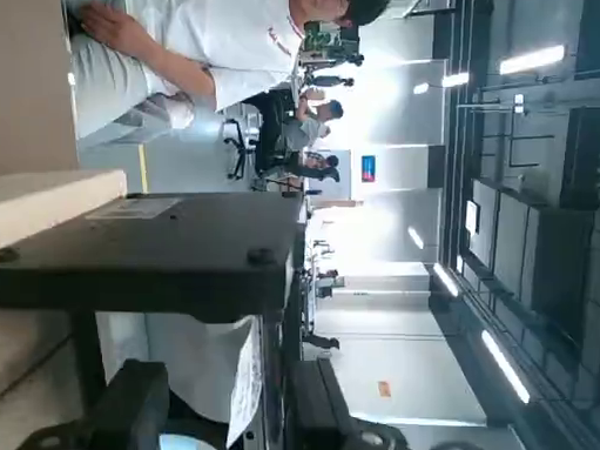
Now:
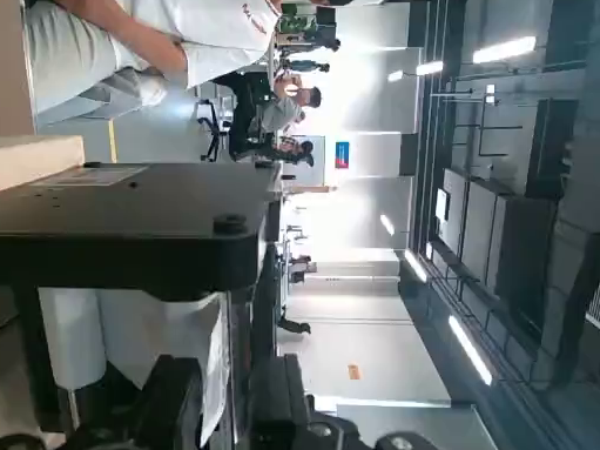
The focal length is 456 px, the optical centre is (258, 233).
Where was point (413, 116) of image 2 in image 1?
[440, 128]
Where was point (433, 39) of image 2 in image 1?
[459, 50]
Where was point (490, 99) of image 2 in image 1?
[519, 109]
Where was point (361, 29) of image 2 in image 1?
[384, 44]
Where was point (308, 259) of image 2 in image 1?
[335, 273]
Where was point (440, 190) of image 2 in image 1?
[470, 203]
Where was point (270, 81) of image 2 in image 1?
[295, 98]
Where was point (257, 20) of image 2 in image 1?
[282, 42]
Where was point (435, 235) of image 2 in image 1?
[465, 248]
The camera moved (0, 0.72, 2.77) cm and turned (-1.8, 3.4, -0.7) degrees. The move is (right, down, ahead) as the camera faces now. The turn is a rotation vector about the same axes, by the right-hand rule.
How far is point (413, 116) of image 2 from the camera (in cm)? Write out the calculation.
Same point in image 1: (440, 128)
Lens distortion: small
Corrected for the turn = (440, 128) rotated by (1.8, -3.4, 0.7) degrees = (412, 117)
Parallax in x = 412 − 413 = -1 px, too small to triangulate
Depth by eye ≈ 655.6 cm
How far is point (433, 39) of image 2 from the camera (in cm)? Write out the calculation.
Same point in image 1: (459, 50)
Lens distortion: small
Corrected for the turn = (459, 50) rotated by (1.8, -3.4, 0.7) degrees = (432, 40)
Parallax in x = 432 − 433 = -1 px, too small to triangulate
Depth by eye ≈ 637.6 cm
